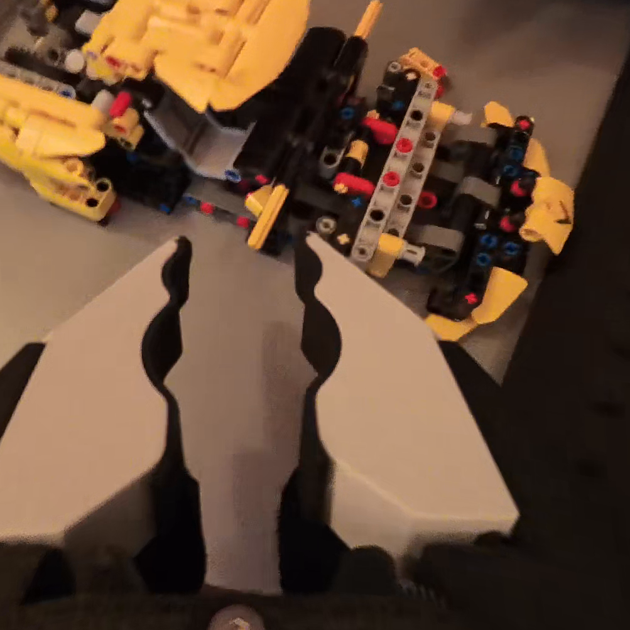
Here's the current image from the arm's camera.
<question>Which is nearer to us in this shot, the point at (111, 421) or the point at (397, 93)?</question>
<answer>The point at (111, 421).</answer>
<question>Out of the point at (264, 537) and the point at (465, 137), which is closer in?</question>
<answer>The point at (264, 537).</answer>
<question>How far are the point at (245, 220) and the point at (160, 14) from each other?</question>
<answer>About 7.8 centimeters.</answer>
